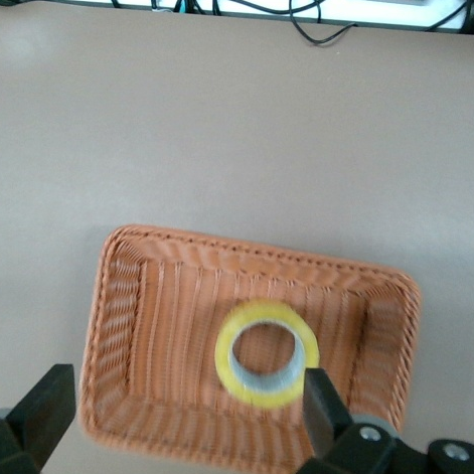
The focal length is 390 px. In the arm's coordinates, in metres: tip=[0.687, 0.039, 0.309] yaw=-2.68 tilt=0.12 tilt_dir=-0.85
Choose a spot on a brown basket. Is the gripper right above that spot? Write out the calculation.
Brown basket: pixel (167, 285)
Where the gripper would land: (214, 298)
Error right in the picture ≈ -0.056 m
Error up in the picture ≈ 0.017 m
Picture right, in the arm's axes = (cos(yaw), sin(yaw)) = (cos(-2.68), sin(-2.68)) = (-0.895, -0.445)
Picture up, in the arm's axes = (-sin(yaw), cos(yaw)) = (0.445, -0.895)
Move = error right · picture right + error up · picture up = -0.056 · (-0.895, -0.445) + 0.017 · (0.445, -0.895) = (0.058, 0.010) m
Target = tip + move = (0.687, 0.039) + (0.058, 0.010) = (0.745, 0.049) m
Length of the move = √(0.058² + 0.010²) = 0.059 m
Lined up (within 0.02 m)? 0.059 ≥ 0.02, so no
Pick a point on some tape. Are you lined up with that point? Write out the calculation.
Tape: pixel (266, 390)
Where the gripper would land: (214, 298)
Error right in the picture ≈ 0.057 m
Error up in the picture ≈ -0.097 m
Picture right, in the arm's axes = (cos(yaw), sin(yaw)) = (cos(-2.68), sin(-2.68)) = (-0.895, -0.445)
Picture up, in the arm's axes = (-sin(yaw), cos(yaw)) = (0.445, -0.895)
Move = error right · picture right + error up · picture up = 0.057 · (-0.895, -0.445) + (-0.097) · (0.445, -0.895) = (-0.094, 0.061) m
Target = tip + move = (0.687, 0.039) + (-0.094, 0.061) = (0.593, 0.100) m
Length of the move = √((-0.094)² + 0.061²) = 0.112 m
Lined up (within 0.02 m)? 0.112 ≥ 0.02, so no
